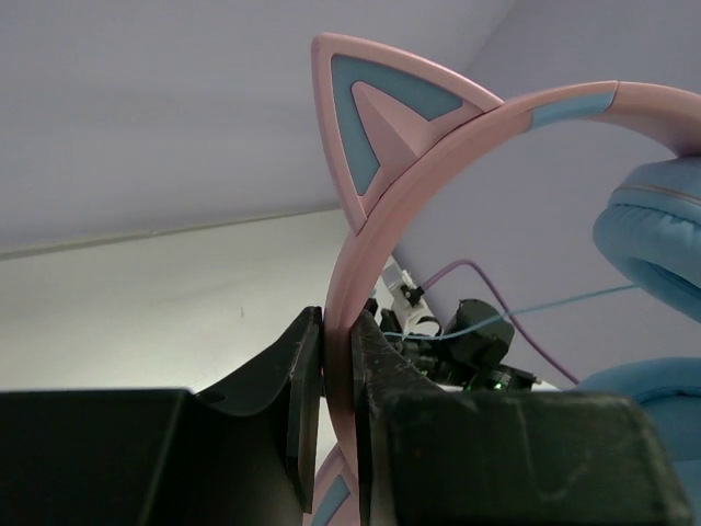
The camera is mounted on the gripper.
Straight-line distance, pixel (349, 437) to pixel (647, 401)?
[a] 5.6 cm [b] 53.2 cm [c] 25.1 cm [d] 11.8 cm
d
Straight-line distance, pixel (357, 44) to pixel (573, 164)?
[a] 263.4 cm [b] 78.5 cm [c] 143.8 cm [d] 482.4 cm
b
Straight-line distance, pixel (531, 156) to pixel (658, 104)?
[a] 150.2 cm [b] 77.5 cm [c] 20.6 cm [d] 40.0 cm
b
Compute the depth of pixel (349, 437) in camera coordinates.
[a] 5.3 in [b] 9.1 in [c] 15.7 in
a
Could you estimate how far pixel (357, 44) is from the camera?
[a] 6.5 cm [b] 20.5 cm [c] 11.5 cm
c
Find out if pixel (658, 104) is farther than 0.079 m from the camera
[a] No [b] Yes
b
